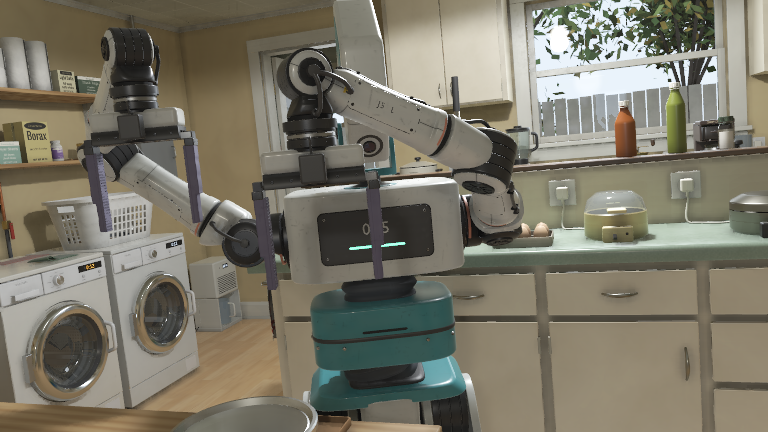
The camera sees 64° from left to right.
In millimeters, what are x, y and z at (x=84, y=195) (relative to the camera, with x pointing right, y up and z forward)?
(-1832, 125, 3742)

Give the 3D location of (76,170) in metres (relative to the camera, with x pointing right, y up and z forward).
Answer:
(-1.856, 0.275, 3.693)

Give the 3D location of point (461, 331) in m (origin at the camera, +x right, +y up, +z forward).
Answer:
(0.233, -0.348, 1.842)

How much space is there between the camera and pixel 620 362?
67.45 inches

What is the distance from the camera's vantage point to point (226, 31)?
15.069ft

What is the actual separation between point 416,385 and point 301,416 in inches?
19.75

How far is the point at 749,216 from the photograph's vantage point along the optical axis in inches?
63.64

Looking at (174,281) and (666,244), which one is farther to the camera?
(174,281)

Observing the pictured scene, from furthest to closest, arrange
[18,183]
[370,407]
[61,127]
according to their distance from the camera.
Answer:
[61,127] > [18,183] > [370,407]

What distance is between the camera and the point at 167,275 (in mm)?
3450

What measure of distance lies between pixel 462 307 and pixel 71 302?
1.974 meters

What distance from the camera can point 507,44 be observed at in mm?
3881

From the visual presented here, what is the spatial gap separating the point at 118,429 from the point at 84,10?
364.5 cm

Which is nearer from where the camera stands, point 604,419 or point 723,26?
point 604,419

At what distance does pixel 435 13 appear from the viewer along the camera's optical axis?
3.784 m

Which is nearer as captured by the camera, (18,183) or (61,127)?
(18,183)

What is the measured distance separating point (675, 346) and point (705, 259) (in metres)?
0.265

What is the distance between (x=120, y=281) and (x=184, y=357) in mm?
705

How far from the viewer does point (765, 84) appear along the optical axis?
141.10 inches

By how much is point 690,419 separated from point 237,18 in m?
3.986

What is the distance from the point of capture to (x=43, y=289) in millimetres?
2739

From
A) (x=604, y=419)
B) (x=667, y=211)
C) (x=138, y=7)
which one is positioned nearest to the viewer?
(x=604, y=419)

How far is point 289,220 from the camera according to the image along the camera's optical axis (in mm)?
1106
